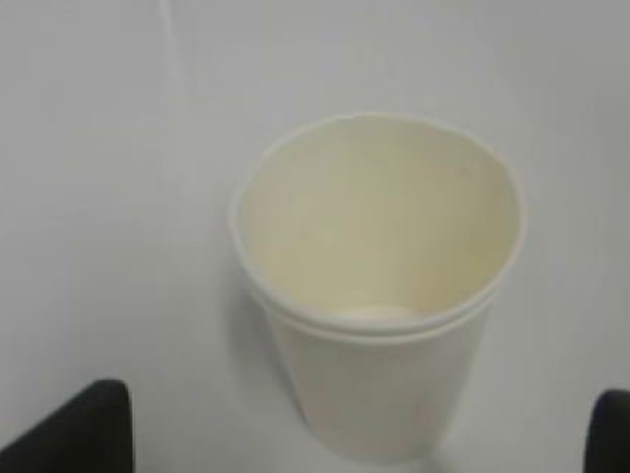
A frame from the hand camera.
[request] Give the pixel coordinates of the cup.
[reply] (380, 268)
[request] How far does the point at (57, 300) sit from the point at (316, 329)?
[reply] approx. 14.5 cm
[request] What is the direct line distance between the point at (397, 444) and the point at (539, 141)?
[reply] approx. 16.1 cm
